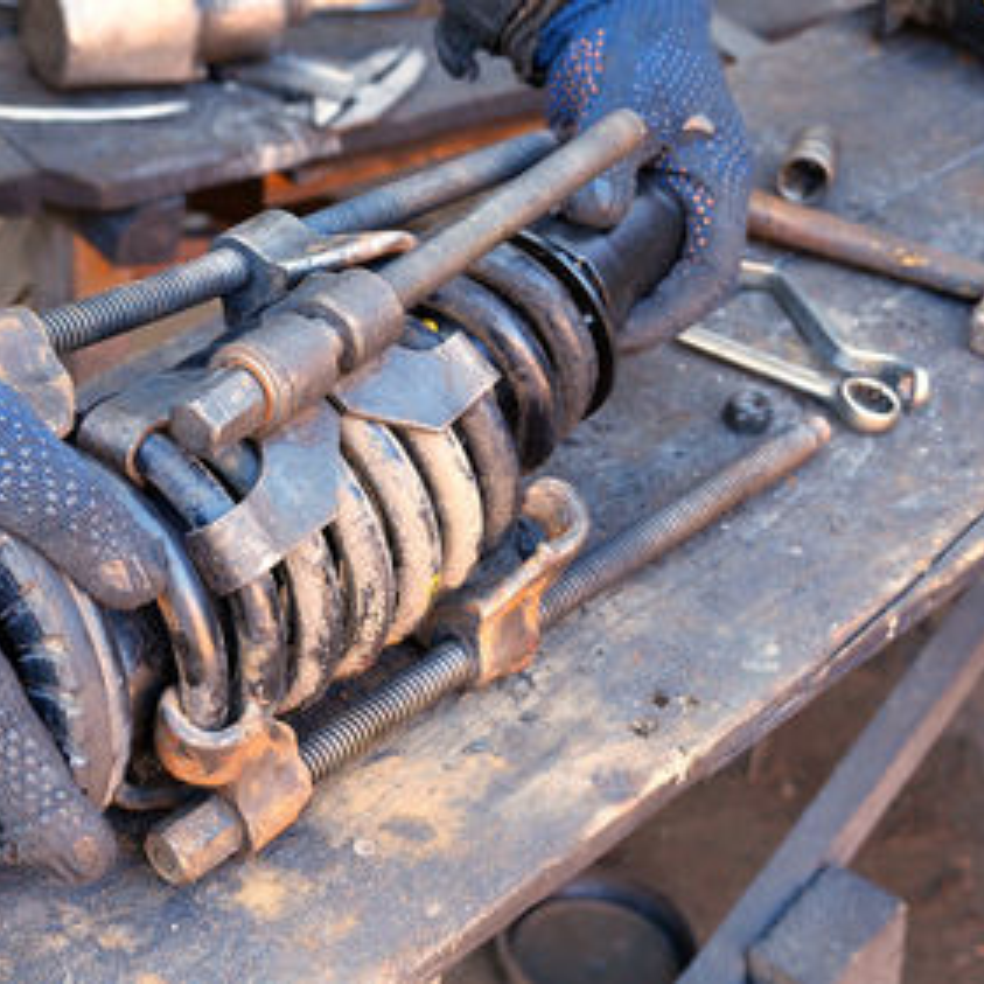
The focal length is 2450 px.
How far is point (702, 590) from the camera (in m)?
1.06
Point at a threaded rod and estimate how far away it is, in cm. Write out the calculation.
Position in the image: (569, 593)
Edge pixels: (302, 761), (828, 425)
Apparent size = √((828 - 302)² + (761 - 425)²) = 624 px
Physical size ≈ 26.2 cm
Depth = focal length · physical size / apparent size = 2450 · 26.2 / 624 = 102.9 cm
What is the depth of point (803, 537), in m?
1.09
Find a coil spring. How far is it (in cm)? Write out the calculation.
Position in the image: (369, 534)
Edge pixels: (61, 744), (593, 330)
Apparent size = √((593 - 61)² + (744 - 330)²) = 674 px
Physical size ≈ 26.2 cm
Depth = focal length · physical size / apparent size = 2450 · 26.2 / 674 = 95.2 cm
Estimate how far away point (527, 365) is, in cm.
100.5
